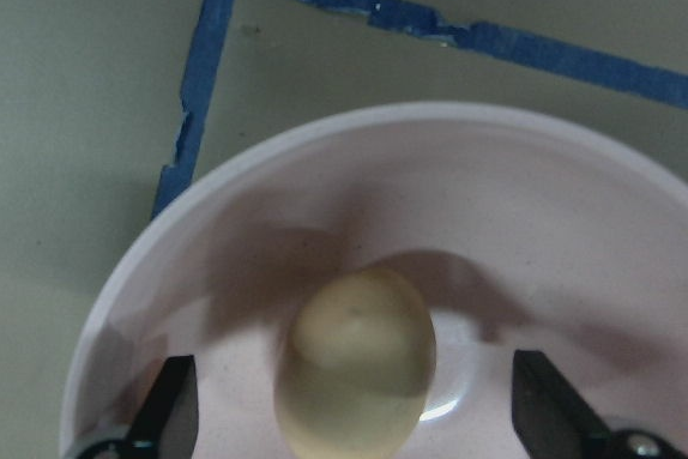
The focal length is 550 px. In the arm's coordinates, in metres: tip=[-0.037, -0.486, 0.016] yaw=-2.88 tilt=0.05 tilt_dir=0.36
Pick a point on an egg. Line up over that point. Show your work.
Egg: at (356, 368)
Spot straight below the gripper: (350, 372)
Offset right in the image ≈ 0.001 m
Offset up in the image ≈ 0.010 m
Image right, in the arm's axes = (cos(yaw), sin(yaw)) = (cos(-2.88), sin(-2.88)) = (-0.966, -0.259)
Image up, in the arm's axes = (-sin(yaw), cos(yaw)) = (0.259, -0.966)
Move = offset right × image right + offset up × image up = 0.001 × (-0.966, -0.259) + 0.010 × (0.259, -0.966) = (0.002, -0.010) m
Goal = tip + move = (-0.037, -0.486) + (0.002, -0.010) = (-0.035, -0.496) m
Length of the move = √(0.002² + (-0.010)²) = 0.010 m
Lined up already (within 0.02 m)? 0.010 < 0.02, so yes
